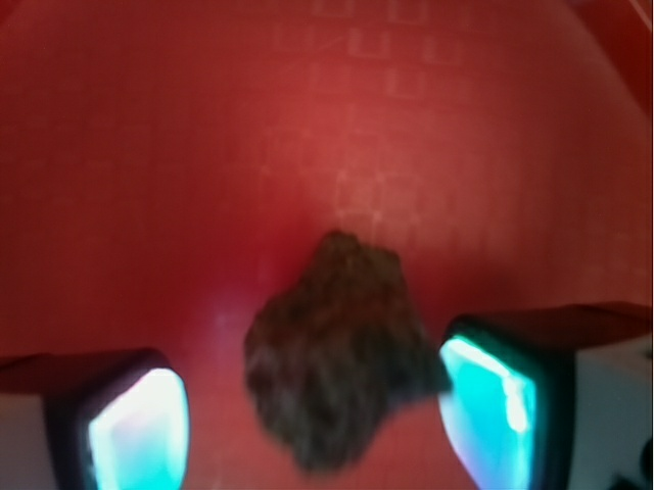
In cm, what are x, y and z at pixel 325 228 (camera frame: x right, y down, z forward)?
(0.4, -0.6, 8.8)

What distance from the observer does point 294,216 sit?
8.8 centimetres

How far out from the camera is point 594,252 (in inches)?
3.52

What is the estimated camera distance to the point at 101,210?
8.7 centimetres

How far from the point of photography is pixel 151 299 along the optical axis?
3.52 inches

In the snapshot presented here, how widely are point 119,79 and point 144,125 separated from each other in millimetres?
14

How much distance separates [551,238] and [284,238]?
73mm

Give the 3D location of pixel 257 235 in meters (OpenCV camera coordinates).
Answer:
(-0.014, -0.004, 0.088)

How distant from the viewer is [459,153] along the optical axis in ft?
0.287

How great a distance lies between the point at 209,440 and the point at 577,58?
0.149m

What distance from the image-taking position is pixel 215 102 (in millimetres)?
86

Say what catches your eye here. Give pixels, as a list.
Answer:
- rock (337, 362)

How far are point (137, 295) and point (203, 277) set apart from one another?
0.75 inches

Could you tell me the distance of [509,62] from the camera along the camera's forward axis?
86mm

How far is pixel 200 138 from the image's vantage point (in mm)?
86
